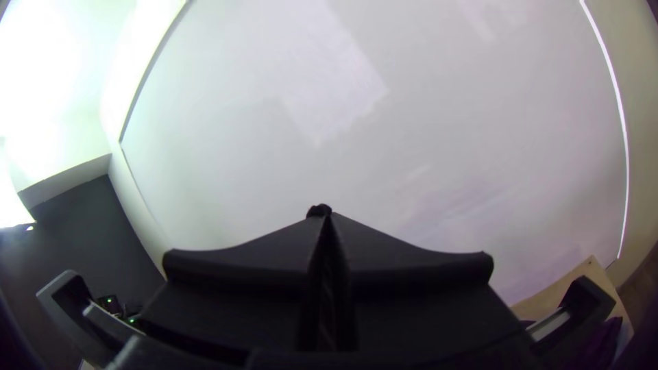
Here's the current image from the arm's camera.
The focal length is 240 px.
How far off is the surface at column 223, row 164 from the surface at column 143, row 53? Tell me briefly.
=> Approximately 0.661 meters.
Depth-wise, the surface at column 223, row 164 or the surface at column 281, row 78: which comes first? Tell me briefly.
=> the surface at column 281, row 78
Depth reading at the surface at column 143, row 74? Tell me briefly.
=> Looks like 0.739 meters.
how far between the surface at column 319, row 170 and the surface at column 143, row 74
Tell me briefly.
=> Estimated: 0.895 meters.
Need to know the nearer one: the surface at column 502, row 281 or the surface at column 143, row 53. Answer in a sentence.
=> It looks like the surface at column 502, row 281 is nearer.
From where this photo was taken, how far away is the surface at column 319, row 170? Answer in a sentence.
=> It's 0.568 meters away.
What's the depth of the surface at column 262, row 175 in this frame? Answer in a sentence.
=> That's 0.632 meters.
